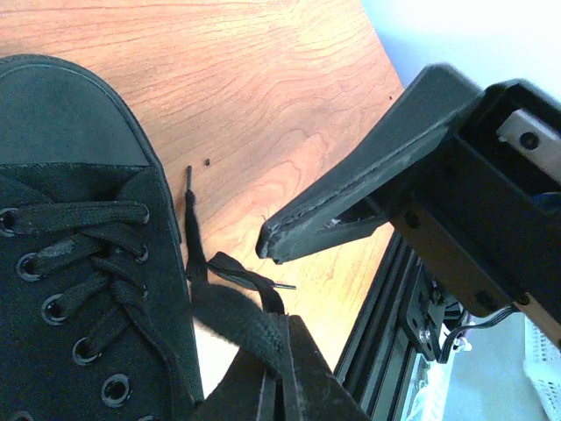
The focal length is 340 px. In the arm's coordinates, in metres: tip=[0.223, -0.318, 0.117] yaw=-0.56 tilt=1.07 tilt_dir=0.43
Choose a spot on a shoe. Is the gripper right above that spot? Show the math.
Shoe: pixel (98, 337)
Going straight down, the gripper lands at: (172, 340)
Offset right in the image ≈ -0.030 m
Offset up in the image ≈ 0.000 m
Image right, in the arm's axes = (cos(yaw), sin(yaw)) = (cos(-0.56), sin(-0.56)) = (0.847, -0.531)
Image up, in the arm's axes = (-sin(yaw), cos(yaw)) = (0.531, 0.847)
Move = offset right × image right + offset up × image up = -0.030 × (0.847, -0.531) + 0.000 × (0.531, 0.847) = (-0.025, 0.016) m
Target = tip + move = (0.223, -0.318) + (-0.025, 0.016) = (0.198, -0.302) m
Distance to move = √((-0.025)² + 0.016²) = 0.030 m
Lined up (within 0.02 m)? 0.030 ≥ 0.02, so no
